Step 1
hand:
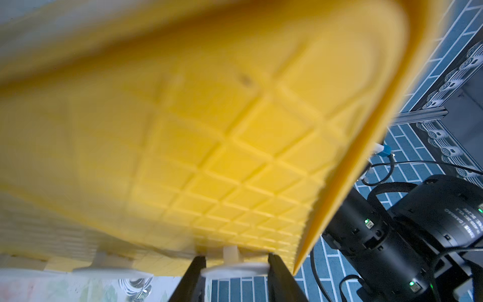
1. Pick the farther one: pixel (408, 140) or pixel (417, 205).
Pixel (408, 140).
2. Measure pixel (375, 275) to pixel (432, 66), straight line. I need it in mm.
Around 773 mm.
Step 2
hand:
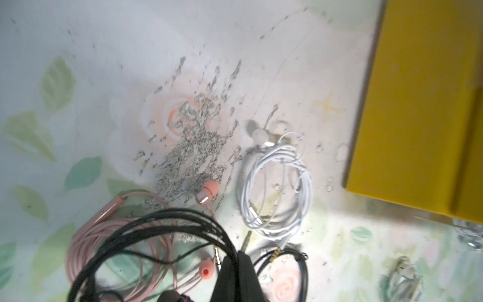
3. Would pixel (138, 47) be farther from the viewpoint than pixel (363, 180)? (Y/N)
N.
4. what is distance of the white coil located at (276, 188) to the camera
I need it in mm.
Around 158 mm.
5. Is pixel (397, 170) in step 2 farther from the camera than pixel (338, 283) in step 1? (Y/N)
N.
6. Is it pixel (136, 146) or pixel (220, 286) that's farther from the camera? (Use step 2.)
Pixel (136, 146).
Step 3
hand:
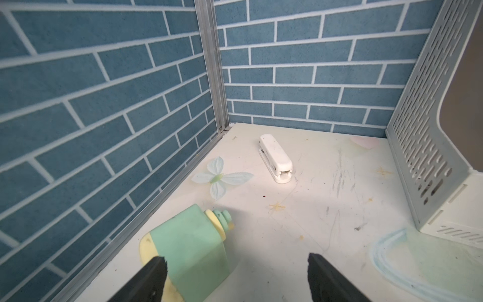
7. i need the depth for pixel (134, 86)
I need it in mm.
Around 304 mm.
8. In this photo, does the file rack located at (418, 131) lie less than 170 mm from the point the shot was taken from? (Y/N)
N.
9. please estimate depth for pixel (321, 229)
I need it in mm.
Around 230 mm.
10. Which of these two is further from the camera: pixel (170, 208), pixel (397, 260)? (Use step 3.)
Pixel (170, 208).
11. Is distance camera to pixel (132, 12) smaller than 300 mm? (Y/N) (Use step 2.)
Y.
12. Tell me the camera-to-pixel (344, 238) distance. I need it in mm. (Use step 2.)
Around 187 mm.
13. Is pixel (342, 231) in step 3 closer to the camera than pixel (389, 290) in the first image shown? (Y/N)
N.
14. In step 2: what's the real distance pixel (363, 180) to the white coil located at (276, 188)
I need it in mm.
Around 85 mm.
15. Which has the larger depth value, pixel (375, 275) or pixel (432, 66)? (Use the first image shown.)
Pixel (432, 66).
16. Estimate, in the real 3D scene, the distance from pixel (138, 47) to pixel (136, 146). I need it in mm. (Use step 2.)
Around 64 mm.
